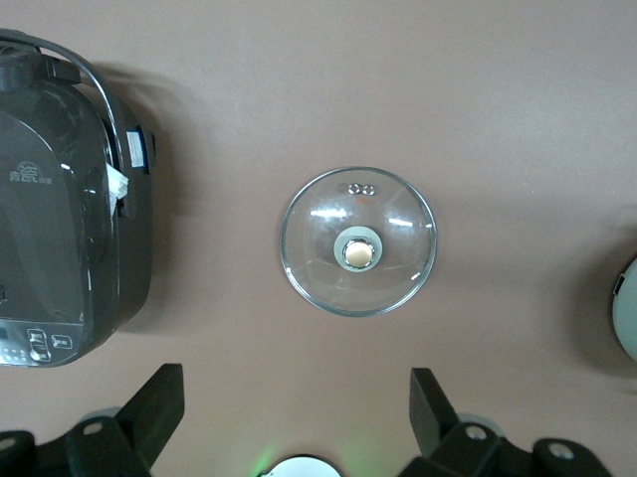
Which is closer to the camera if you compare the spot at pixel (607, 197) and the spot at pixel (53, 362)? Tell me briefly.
the spot at pixel (53, 362)
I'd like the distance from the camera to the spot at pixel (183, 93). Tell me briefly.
555 millimeters.
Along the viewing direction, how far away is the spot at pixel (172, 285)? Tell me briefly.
Around 630 millimeters.
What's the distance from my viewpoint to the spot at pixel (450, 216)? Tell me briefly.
586 millimeters.
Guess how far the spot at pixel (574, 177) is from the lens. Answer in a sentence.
The camera is 566 millimeters from the spot at pixel (574, 177).
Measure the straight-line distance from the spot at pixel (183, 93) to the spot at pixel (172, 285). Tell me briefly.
About 299 millimeters apart.
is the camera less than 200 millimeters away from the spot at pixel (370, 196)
No.
